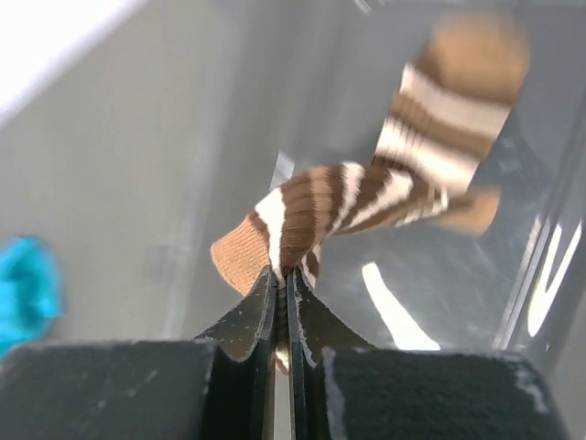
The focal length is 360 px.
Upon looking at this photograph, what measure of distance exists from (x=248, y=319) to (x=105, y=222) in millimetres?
426

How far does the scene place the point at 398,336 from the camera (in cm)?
29.5

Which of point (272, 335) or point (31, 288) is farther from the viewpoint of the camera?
point (31, 288)

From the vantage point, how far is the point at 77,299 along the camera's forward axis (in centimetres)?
47.3

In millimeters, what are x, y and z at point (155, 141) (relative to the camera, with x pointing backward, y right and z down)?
(-414, -160, -94)

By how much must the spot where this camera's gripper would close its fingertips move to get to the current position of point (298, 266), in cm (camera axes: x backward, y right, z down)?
(1.3, 0.6, -0.4)

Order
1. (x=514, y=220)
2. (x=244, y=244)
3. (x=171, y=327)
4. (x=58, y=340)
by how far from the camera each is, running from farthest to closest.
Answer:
(x=58, y=340) > (x=171, y=327) > (x=514, y=220) > (x=244, y=244)

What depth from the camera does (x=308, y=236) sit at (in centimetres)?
13.8

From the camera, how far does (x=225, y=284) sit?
0.371 meters

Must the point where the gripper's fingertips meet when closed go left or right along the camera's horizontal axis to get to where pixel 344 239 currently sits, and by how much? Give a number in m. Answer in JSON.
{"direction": "right", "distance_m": 0.049}

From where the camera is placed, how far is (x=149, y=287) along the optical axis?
0.416 meters

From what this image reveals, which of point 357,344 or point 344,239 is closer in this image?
point 357,344

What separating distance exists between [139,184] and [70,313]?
21.3 cm

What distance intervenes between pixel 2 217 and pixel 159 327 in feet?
1.120

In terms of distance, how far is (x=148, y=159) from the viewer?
0.418 metres

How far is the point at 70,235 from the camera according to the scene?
48.1 cm

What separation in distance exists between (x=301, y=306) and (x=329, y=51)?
282mm

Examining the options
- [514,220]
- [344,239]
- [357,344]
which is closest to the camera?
[357,344]

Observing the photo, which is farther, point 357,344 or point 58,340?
point 58,340

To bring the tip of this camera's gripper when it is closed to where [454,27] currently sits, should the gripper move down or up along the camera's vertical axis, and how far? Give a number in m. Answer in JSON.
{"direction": "up", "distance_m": 0.171}

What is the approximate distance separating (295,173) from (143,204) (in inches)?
7.92

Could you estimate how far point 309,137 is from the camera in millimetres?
327

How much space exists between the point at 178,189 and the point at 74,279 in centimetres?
21.4

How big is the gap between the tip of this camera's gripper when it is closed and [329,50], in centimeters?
24.4

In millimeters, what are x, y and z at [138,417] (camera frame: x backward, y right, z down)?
(-30, -13, 16)

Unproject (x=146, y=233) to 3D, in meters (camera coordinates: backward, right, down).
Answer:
(-0.419, -0.172, 0.012)

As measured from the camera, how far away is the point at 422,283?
0.944 feet
